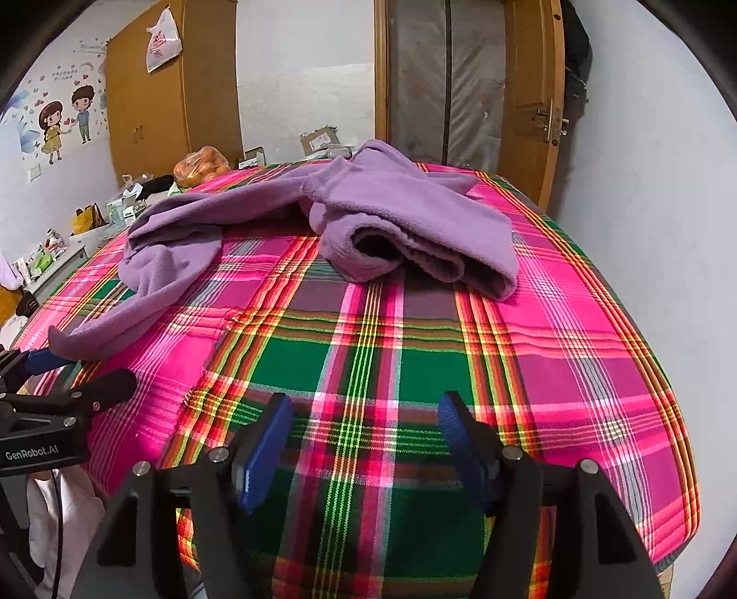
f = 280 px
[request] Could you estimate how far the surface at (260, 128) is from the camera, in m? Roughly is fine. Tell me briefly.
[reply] Seen from the camera, the surface at (260, 128) lies at a depth of 1.50 m.
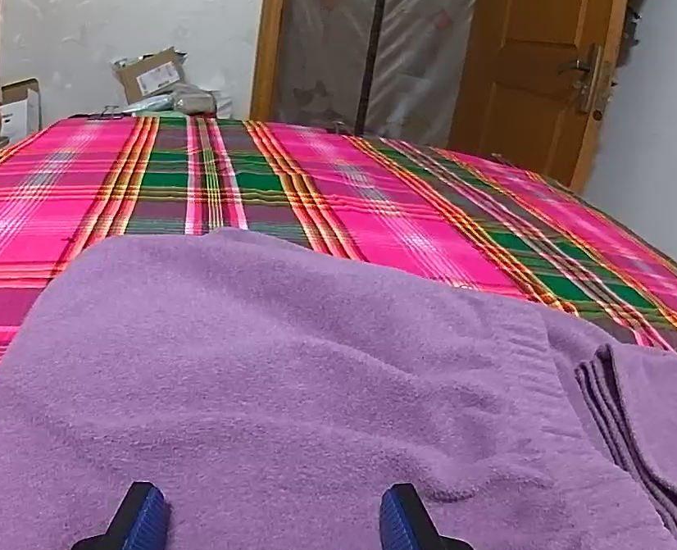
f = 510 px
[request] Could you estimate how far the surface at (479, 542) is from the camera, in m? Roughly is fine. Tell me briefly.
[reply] Seen from the camera, the surface at (479, 542) lies at a depth of 0.11 m.
